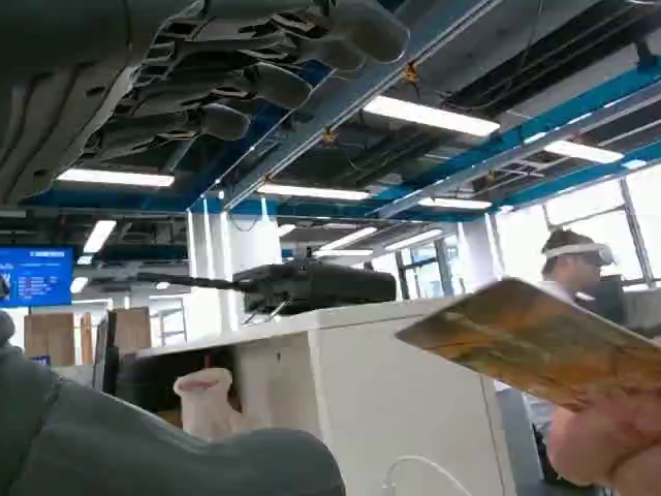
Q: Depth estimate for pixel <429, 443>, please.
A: 0.415m
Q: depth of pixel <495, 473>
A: 0.450m
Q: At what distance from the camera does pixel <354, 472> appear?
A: 0.368m
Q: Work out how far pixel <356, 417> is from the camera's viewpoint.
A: 0.379m
